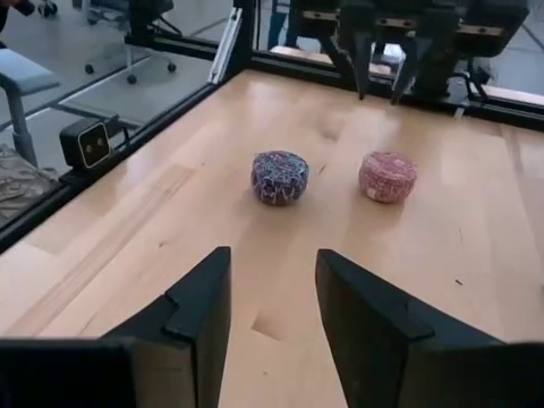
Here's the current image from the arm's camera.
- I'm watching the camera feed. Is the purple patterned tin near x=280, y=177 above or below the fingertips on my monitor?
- Above
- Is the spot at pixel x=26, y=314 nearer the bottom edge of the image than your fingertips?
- Yes
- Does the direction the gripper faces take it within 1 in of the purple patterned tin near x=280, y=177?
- No
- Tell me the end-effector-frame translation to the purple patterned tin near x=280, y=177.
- Right 1.1 in; down 2.1 in; forward 10.6 in
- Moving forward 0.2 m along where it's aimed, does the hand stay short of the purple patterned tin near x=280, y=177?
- Yes
